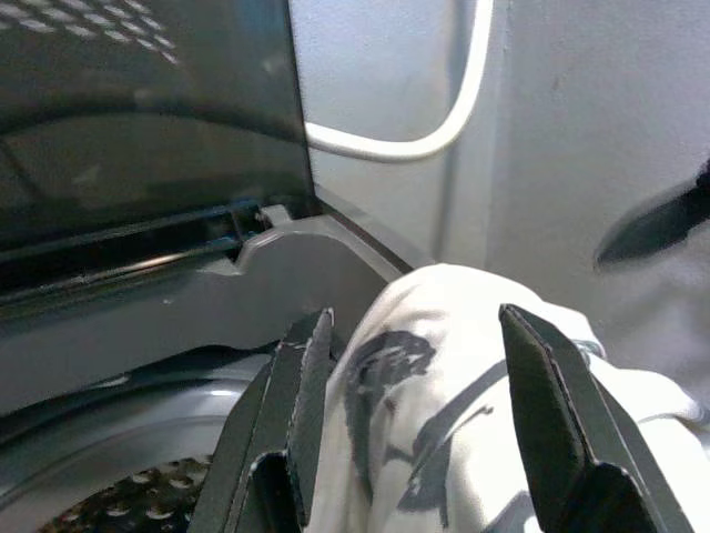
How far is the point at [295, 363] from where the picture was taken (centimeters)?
8.6 cm from the camera.
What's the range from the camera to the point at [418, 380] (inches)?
The point at [418, 380] sits about 8.0 in away.
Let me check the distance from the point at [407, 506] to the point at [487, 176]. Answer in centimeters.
My estimate is 55.5 cm.
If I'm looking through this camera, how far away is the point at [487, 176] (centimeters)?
About 65.6 cm.
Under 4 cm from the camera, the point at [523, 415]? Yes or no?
No
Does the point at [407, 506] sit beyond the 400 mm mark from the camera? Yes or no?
No
